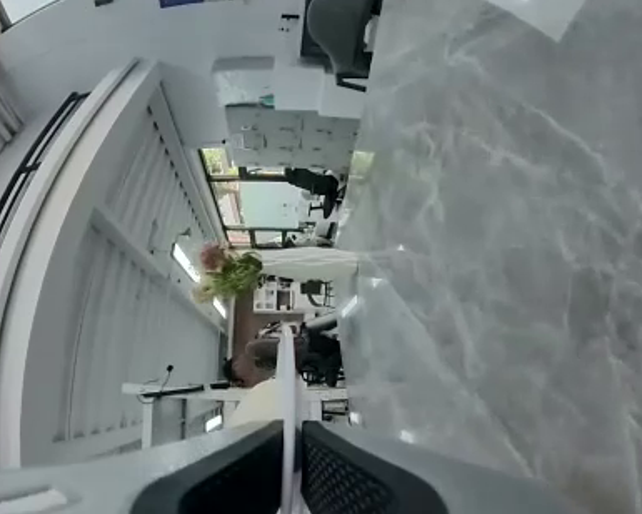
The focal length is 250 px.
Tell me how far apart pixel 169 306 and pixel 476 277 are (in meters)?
3.96

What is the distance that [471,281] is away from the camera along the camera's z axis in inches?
8.52

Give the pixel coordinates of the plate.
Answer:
[289,413]

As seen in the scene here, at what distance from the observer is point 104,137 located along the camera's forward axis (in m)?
1.56

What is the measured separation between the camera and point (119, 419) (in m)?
1.76

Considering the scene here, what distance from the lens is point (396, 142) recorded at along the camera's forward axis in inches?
15.06

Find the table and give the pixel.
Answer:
[551, 211]

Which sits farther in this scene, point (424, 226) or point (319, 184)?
point (319, 184)

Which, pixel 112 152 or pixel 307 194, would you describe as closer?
pixel 112 152

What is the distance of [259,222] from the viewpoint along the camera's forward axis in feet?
17.20

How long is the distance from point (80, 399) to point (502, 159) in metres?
2.69

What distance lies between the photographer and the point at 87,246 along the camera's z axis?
1692 millimetres

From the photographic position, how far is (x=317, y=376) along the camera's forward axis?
4.133ft

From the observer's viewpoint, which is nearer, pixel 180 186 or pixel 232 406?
pixel 232 406

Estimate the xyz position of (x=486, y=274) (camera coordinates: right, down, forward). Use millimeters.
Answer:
(142, 11, 200)

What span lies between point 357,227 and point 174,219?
390.0 cm

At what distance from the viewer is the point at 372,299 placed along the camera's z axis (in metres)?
0.46

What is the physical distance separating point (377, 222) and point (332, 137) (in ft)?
9.77

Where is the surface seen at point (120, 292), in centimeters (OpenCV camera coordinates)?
(-207.5, 30.7, 214.9)
